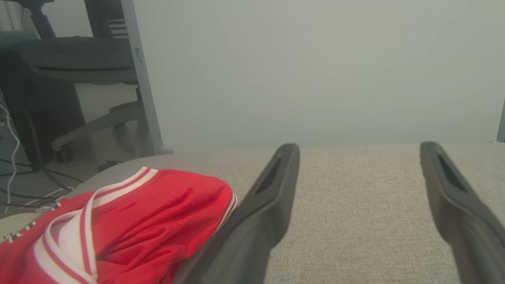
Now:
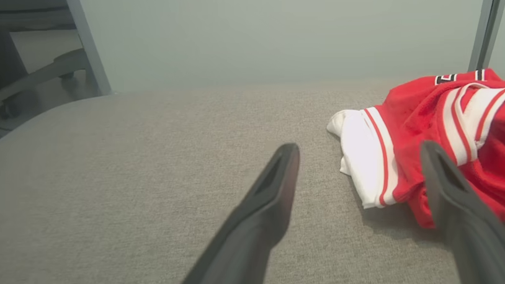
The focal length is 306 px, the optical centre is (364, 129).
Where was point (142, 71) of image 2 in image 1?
[191, 128]
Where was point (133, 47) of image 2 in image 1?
[186, 107]
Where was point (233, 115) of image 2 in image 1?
hidden
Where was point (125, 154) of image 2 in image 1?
hidden
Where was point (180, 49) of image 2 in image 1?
[227, 110]
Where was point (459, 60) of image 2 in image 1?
[487, 124]
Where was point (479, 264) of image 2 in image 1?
on the gripper
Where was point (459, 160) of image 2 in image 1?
hidden
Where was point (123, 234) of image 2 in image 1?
out of view
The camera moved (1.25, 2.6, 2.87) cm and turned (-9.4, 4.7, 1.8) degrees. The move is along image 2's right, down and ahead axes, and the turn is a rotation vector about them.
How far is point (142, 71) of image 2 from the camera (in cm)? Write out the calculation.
Same point in image 1: (191, 128)
Lens distortion: too large to triangulate
Estimated depth ≈ 72.6 cm
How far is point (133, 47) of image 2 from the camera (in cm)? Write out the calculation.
Same point in image 1: (186, 107)
Lens distortion: too large to triangulate
Estimated depth ≈ 69.5 cm
